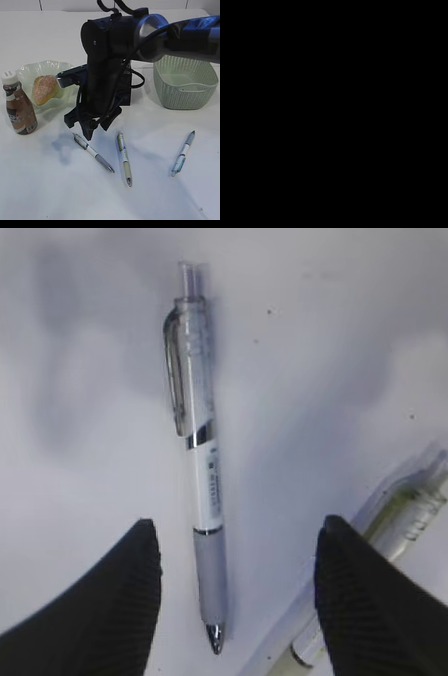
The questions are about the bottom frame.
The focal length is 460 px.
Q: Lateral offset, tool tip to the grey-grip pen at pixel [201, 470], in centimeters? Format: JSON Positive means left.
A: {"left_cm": 1.1}
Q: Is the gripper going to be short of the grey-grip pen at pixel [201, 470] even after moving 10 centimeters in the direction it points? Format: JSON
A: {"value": false}
